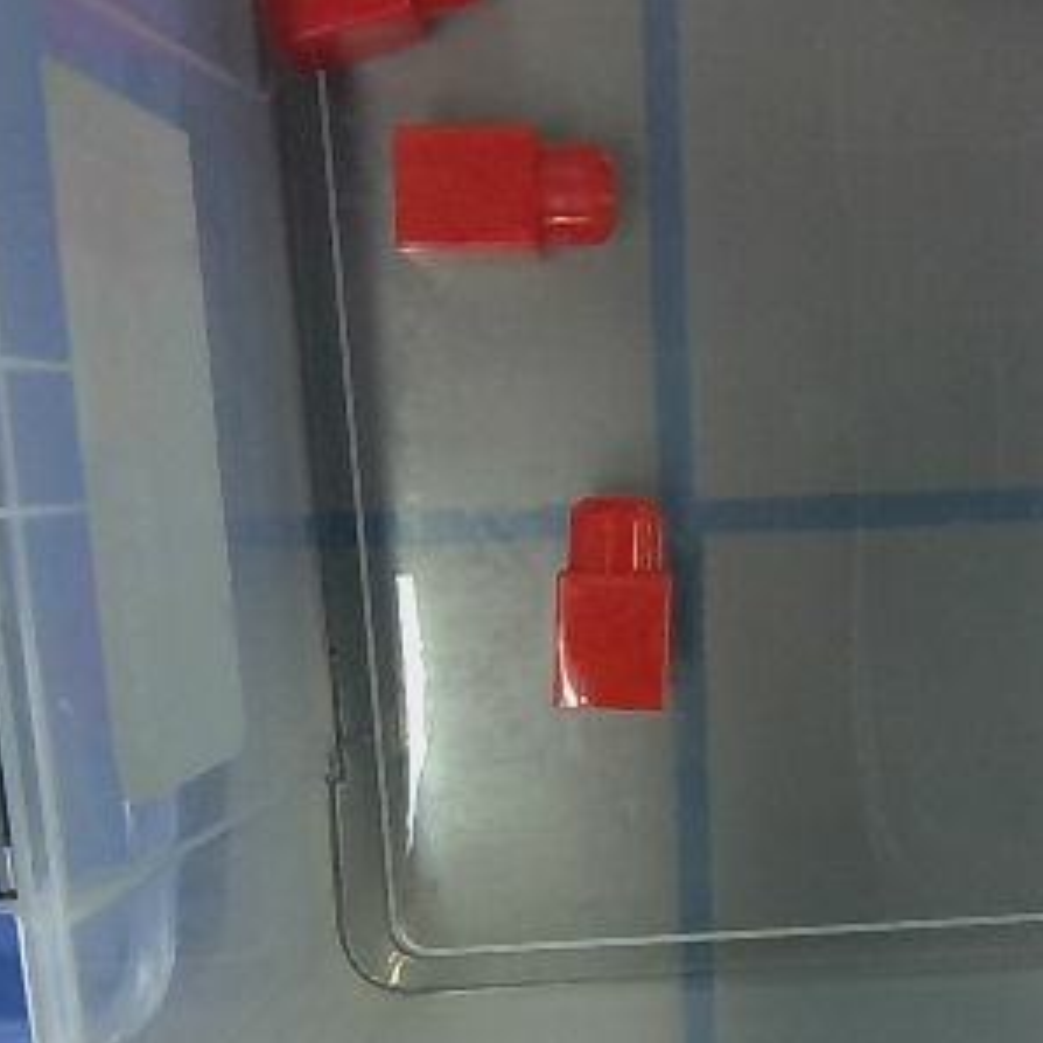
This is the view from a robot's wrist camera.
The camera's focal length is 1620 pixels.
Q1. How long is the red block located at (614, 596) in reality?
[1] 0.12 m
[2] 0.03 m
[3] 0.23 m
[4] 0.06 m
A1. [4] 0.06 m

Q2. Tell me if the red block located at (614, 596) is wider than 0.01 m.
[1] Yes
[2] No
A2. [1] Yes

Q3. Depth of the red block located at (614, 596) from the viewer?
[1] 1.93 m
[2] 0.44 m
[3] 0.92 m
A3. [2] 0.44 m

